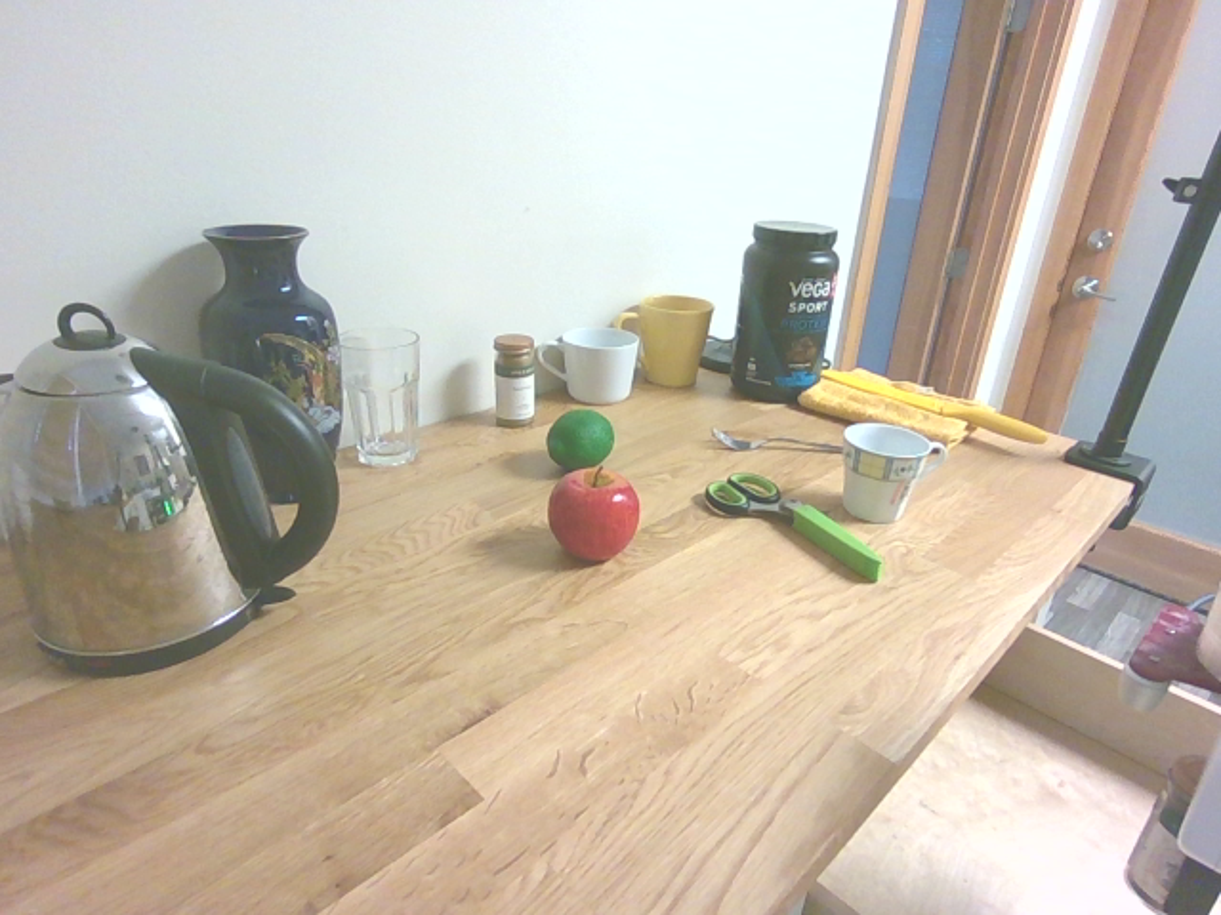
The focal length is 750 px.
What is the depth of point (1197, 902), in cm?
47.5
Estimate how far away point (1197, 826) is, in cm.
40.1
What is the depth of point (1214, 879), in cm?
46.1
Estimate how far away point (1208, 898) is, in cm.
46.8
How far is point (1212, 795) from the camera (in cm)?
39.5
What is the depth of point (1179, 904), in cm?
48.4
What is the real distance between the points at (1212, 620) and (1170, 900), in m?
0.198
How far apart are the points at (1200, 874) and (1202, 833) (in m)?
0.101
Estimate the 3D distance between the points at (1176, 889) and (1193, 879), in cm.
1.7
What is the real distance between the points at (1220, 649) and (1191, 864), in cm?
14.7
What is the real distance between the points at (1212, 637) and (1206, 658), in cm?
1.4
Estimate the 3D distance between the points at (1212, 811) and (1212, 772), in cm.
2.0
